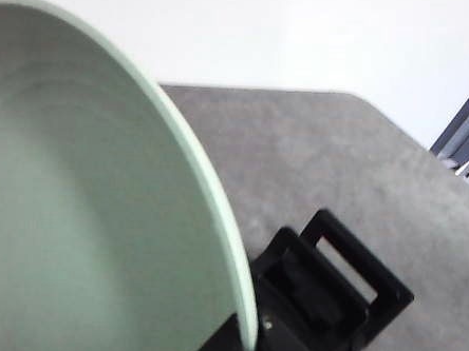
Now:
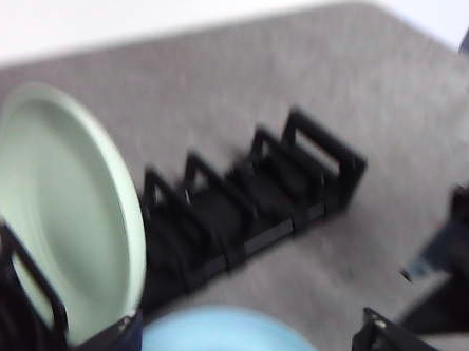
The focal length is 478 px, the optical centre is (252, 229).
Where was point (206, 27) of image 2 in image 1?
[204, 88]
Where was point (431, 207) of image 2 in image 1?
[454, 350]
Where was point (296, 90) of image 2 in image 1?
[301, 180]
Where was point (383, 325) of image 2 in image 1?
on the gripper
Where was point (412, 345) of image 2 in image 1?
on the gripper
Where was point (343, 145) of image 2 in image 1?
[384, 269]
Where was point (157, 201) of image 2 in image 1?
hidden
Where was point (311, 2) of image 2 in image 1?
[310, 87]
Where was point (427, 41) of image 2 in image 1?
[421, 152]
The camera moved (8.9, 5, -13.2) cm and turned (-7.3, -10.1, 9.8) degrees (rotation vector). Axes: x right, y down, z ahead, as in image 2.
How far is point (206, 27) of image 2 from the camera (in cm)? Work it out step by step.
Same point in image 1: (204, 88)
Lens distortion: small
Corrected for the turn = (204, 88) rotated by (7.3, 10.1, -9.8) degrees = (258, 24)
Parallax in x = 258 - 206 = 52 px
Pixels from centre = 258 - 252 = 6 px
Depth = (focal length * move right - pixels from centre * move ahead) / parallax = (478 * 8.9 - 6 * (-13.2)) / 52 = (4254.2 - (-79.2)) / 52 = 4333.4 / 52 = 83.3 cm
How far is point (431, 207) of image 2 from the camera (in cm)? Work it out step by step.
Same point in image 1: (454, 350)
Lens distortion: small
Corrected for the turn = (454, 350) rotated by (7.3, 10.1, -9.8) degrees = (571, 250)
Parallax in x = 571 - 431 = 140 px
Pixels from centre = 571 - 252 = 319 px
Depth = (focal length * move right - pixels from centre * move ahead) / parallax = (478 * 8.9 - 319 * (-13.2)) / 140 = (4254.2 - (-4210.8)) / 140 = 8465 / 140 = 60.5 cm
